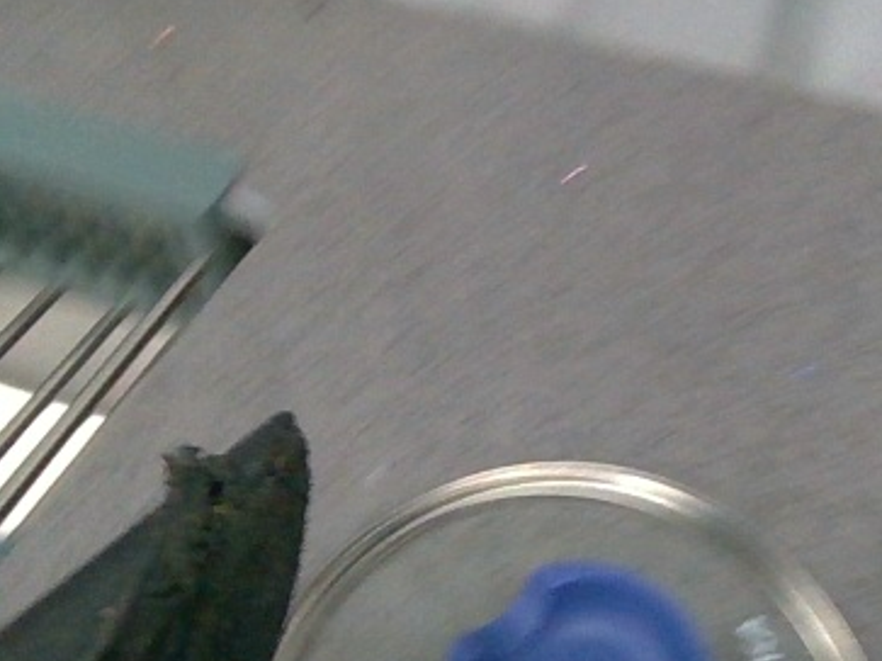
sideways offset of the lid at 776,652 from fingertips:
1.8 in to the right
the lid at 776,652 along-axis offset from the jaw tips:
4.1 in
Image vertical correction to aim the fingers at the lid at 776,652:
Down
